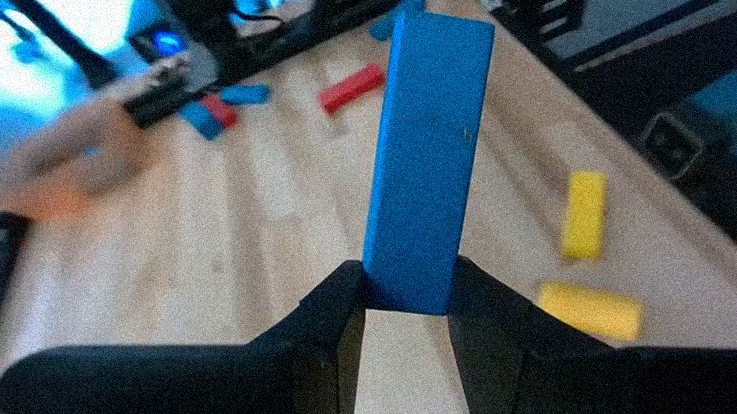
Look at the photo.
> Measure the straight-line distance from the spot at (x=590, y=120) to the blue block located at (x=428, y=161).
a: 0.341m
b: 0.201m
a
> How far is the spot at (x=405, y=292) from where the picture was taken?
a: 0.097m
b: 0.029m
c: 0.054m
a
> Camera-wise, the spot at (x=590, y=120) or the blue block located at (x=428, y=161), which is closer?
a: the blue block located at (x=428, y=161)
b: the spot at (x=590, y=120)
a
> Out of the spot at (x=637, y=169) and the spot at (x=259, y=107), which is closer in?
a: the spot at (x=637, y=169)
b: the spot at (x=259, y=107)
a
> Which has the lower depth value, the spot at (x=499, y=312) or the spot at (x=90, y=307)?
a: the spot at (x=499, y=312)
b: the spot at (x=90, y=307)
a
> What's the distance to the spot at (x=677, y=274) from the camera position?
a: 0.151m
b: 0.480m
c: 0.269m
c
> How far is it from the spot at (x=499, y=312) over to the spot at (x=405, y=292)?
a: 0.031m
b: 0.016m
a
